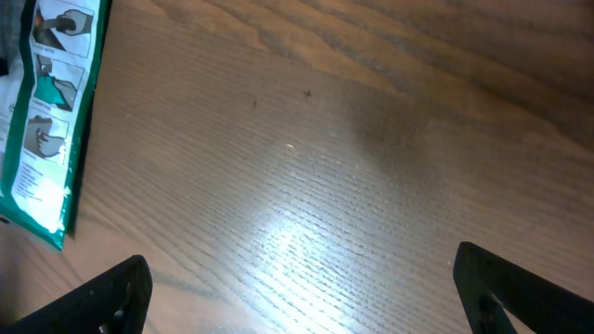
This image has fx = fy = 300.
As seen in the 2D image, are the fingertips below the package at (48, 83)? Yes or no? Yes.
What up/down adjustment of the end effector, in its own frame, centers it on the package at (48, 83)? Go 0.030 m up.
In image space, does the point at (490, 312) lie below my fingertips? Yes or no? Yes.
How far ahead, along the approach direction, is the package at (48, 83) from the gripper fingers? The package at (48, 83) is 0.188 m ahead.
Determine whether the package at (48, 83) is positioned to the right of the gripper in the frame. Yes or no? no
